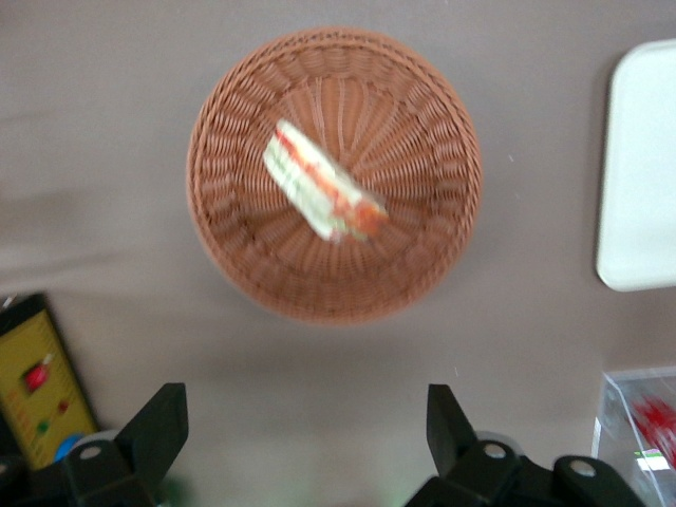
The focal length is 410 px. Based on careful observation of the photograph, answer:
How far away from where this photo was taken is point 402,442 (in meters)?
0.573

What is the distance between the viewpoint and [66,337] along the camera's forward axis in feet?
1.715

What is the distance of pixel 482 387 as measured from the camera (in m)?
0.544

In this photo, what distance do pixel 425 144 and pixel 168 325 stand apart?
0.380 metres

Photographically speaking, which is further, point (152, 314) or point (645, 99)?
point (152, 314)

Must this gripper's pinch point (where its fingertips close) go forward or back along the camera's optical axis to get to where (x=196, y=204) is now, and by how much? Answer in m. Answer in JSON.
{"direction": "forward", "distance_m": 0.250}

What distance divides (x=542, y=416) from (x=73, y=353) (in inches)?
24.89

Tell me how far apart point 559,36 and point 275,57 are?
0.946 feet

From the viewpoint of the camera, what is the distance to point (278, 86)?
0.410 metres

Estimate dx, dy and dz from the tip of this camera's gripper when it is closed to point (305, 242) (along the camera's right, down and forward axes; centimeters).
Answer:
(-2.8, -7.1, 30.7)

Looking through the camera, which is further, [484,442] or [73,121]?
[73,121]

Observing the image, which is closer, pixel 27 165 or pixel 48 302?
pixel 27 165

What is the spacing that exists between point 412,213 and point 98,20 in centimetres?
37.9

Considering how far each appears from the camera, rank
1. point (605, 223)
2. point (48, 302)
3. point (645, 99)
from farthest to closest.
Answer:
1. point (48, 302)
2. point (605, 223)
3. point (645, 99)

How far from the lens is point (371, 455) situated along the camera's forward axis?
58.0 centimetres

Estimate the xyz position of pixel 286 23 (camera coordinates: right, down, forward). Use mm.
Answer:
(-55, -238, 412)

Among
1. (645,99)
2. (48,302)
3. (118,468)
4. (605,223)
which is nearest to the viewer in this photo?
(118,468)

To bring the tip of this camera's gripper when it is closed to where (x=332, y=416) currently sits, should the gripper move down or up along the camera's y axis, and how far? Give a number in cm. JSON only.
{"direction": "down", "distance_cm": 16.4}

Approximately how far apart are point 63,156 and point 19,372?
242mm

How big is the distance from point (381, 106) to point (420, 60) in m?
0.065

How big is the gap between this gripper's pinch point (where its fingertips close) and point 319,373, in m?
0.388

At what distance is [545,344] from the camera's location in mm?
524

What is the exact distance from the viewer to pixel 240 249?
1.489ft

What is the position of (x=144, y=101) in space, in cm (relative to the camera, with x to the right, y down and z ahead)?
(-21.0, -16.8, 43.5)

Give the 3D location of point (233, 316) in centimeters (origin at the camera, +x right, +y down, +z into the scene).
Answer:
(-13.4, 7.2, 51.3)

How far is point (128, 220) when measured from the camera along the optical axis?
18.72 inches

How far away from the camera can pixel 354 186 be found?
352 millimetres
